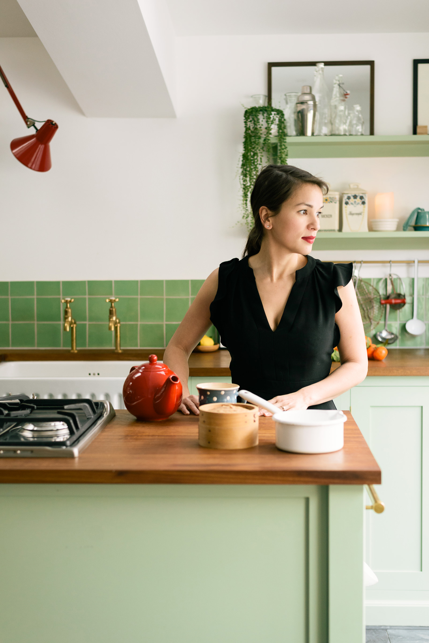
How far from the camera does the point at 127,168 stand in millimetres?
3021

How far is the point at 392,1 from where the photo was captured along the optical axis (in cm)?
263

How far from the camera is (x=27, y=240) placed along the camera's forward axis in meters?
3.07

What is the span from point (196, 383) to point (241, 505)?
1350 millimetres

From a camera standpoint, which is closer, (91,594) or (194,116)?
(91,594)

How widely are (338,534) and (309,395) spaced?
1.50 feet

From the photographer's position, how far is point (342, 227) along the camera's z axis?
2.87 m

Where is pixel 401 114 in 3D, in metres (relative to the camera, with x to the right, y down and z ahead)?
(1.04, -1.15, 2.97)

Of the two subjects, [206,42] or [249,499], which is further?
[206,42]

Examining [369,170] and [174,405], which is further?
[369,170]

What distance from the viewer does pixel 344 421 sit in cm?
103

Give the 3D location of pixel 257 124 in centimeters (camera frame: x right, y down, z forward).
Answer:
(23, -104, 281)

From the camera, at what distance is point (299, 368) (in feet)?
5.18

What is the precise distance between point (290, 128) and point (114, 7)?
1.18 m

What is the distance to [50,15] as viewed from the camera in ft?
6.63

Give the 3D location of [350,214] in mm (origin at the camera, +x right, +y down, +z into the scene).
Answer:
(729, -574, 2855)

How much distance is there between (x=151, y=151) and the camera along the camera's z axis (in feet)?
9.89

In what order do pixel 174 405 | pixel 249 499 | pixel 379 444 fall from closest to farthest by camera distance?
pixel 249 499, pixel 174 405, pixel 379 444

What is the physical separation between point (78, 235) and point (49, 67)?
3.11 feet

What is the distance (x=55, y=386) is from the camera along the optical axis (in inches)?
95.6

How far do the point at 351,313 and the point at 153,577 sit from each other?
92cm

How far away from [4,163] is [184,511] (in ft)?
8.69

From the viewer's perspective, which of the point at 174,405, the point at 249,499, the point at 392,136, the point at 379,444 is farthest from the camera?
the point at 392,136
